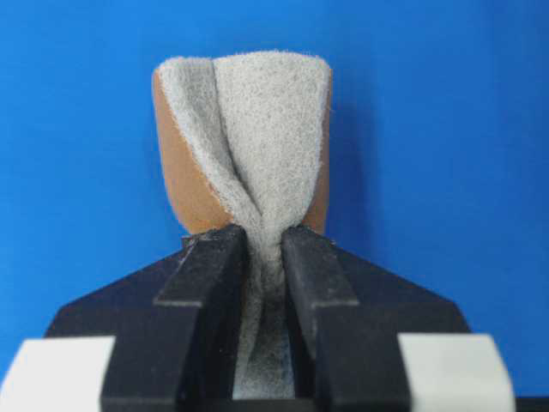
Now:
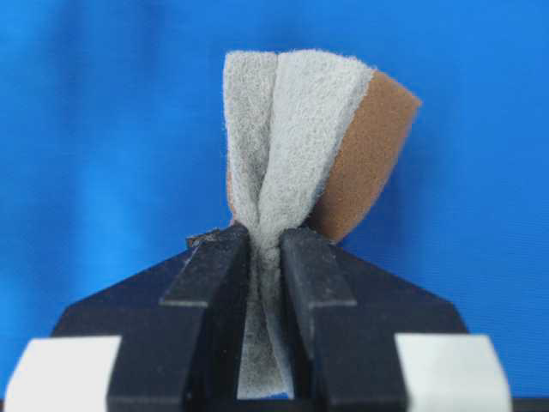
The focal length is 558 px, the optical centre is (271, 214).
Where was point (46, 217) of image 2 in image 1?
out of view
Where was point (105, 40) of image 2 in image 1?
out of view
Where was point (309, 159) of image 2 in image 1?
moved
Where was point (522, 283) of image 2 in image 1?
hidden
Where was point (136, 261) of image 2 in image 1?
out of view
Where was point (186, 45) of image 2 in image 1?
out of view
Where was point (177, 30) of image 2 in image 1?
out of view
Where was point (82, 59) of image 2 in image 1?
out of view
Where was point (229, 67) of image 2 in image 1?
moved
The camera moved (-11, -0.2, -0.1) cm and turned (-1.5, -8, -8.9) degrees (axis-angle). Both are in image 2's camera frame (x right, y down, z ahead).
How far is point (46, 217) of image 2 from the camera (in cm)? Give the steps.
Match in image 1: out of view, so can't triangulate
Depth: about 18.7 cm
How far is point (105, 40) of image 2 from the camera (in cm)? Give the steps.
Match in image 1: out of view, so can't triangulate
Depth: about 19.5 cm
